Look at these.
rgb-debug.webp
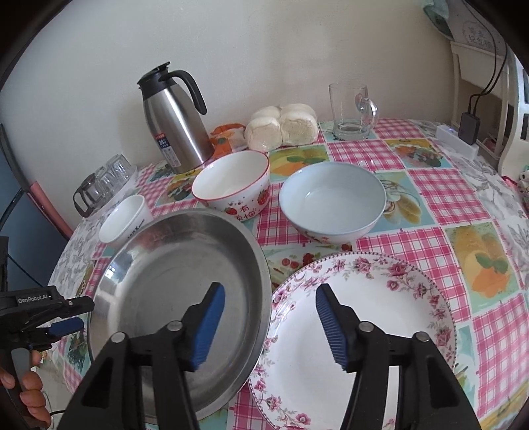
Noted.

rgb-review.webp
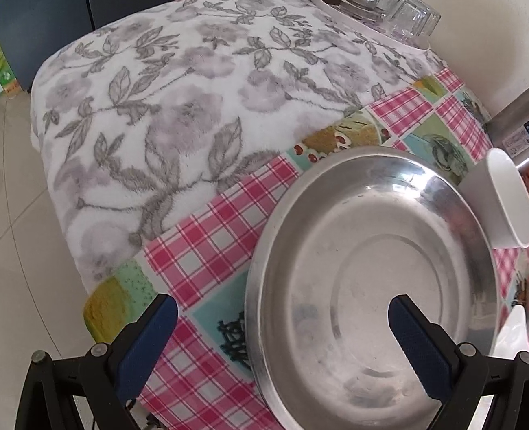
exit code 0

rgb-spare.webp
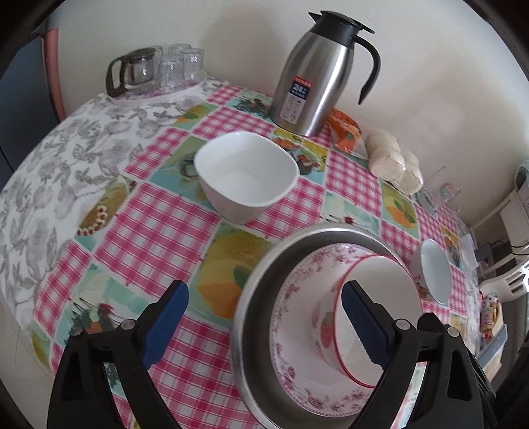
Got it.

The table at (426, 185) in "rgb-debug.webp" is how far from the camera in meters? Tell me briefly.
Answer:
It's about 0.241 m away.
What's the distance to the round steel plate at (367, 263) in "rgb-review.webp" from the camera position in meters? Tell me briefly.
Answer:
Somewhere near 0.172 m.
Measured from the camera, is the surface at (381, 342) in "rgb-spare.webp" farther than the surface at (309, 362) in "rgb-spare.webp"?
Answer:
no
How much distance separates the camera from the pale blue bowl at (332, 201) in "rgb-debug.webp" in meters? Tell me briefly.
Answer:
0.232 m or so.
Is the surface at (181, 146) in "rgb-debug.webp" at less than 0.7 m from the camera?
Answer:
yes
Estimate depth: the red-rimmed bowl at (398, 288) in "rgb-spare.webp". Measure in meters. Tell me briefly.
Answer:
The camera is 0.161 m from the red-rimmed bowl at (398, 288) in "rgb-spare.webp".
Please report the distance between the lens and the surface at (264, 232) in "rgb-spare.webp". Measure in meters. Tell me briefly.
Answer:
The surface at (264, 232) in "rgb-spare.webp" sits about 0.257 m away.
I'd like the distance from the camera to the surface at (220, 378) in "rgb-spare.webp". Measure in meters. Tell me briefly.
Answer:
About 0.160 m.
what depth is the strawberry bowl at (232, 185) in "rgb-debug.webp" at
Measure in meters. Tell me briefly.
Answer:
Around 0.327 m.
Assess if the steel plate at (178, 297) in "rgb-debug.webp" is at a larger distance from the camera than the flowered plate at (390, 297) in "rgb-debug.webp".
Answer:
yes
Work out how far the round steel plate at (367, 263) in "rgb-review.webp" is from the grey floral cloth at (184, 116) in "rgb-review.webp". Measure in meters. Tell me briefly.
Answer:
roughly 0.188 m
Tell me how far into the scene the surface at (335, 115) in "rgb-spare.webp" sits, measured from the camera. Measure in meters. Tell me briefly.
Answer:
It's about 0.400 m away.
